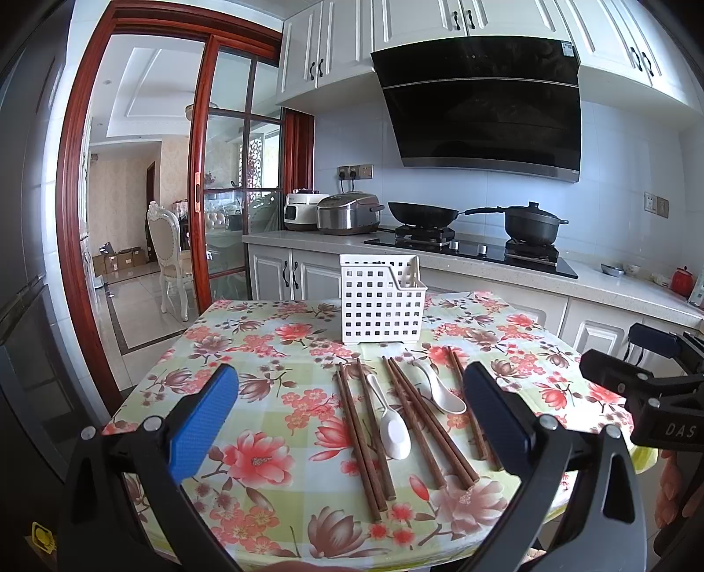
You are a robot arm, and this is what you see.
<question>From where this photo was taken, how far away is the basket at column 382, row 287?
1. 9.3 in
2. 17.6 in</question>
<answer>2.</answer>
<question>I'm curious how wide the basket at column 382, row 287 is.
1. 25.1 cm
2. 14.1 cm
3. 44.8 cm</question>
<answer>2.</answer>
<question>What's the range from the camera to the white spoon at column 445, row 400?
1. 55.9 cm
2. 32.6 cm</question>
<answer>2.</answer>
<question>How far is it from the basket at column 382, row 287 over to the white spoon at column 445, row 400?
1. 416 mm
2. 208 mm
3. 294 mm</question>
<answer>2.</answer>
